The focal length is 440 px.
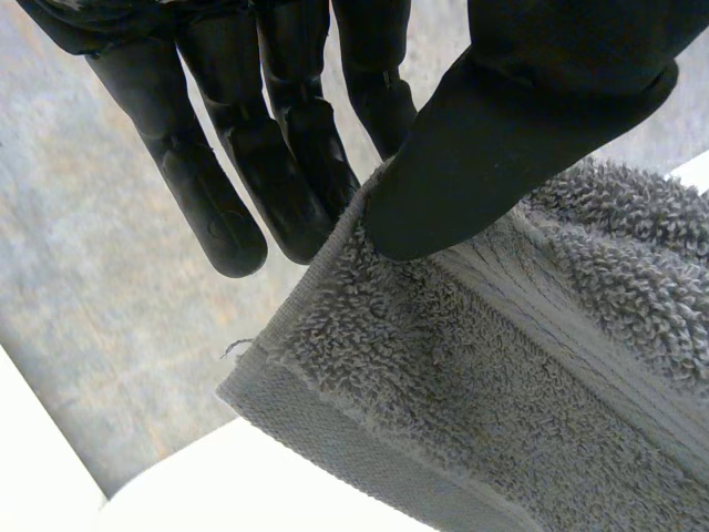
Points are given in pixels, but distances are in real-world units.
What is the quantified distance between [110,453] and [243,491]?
0.913ft

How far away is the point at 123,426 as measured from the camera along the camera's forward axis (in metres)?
0.606

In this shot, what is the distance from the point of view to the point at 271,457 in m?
0.485

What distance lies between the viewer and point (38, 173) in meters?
0.555

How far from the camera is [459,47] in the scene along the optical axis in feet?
2.145

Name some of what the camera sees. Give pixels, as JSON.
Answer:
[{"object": "grey towel", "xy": [499, 376]}]

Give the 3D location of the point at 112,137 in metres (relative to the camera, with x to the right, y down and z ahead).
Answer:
(-0.321, -0.174, 0.569)

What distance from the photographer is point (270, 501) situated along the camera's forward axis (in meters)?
0.409

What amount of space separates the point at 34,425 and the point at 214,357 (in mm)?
226

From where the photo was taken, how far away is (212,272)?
0.613 m

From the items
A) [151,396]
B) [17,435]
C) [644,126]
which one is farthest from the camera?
[644,126]

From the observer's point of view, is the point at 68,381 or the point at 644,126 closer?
the point at 68,381

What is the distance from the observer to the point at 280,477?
1.438 feet

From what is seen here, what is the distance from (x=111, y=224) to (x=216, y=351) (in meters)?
0.224

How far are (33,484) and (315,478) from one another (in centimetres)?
33.9

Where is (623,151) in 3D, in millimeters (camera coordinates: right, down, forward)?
(458, -203, 737)

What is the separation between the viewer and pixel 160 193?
0.589 m
